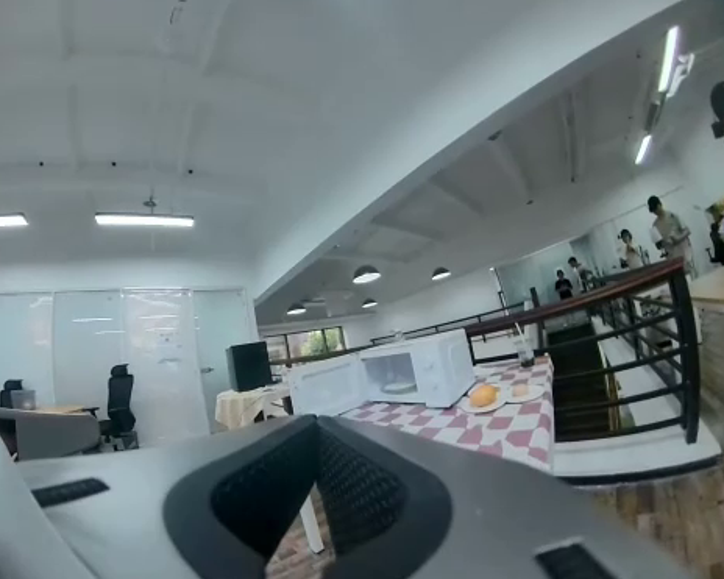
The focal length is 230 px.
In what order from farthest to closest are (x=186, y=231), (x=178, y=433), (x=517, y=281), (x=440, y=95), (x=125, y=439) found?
(x=517, y=281), (x=186, y=231), (x=178, y=433), (x=125, y=439), (x=440, y=95)

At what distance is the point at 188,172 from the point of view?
2.388 metres

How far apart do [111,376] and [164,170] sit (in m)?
2.825

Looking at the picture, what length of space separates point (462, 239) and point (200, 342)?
568.5 cm

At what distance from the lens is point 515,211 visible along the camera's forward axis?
179.37 inches

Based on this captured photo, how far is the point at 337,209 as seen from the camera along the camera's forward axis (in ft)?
7.411

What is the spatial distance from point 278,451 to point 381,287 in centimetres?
571.9

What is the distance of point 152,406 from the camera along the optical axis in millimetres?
2226

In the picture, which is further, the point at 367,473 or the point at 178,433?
the point at 178,433

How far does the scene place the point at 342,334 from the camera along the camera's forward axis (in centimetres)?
532.1

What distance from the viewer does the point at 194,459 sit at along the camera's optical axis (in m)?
0.049

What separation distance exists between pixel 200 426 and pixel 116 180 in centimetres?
373.5

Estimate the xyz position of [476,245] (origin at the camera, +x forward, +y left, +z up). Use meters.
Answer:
(5.151, -2.571, 0.967)

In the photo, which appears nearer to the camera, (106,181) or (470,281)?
(106,181)

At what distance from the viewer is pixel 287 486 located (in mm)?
75

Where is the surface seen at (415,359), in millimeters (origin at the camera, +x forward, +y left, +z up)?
(906, -215, -271)

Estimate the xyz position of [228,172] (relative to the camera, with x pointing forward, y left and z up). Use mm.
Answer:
(2685, 1751, 1645)

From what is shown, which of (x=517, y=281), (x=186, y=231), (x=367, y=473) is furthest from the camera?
(x=517, y=281)

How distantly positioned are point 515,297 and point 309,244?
4662 mm

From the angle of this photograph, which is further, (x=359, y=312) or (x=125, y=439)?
(x=359, y=312)

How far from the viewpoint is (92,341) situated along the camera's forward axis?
1.860 meters

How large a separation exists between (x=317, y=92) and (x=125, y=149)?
7.545ft

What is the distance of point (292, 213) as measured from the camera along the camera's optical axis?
112.96 inches
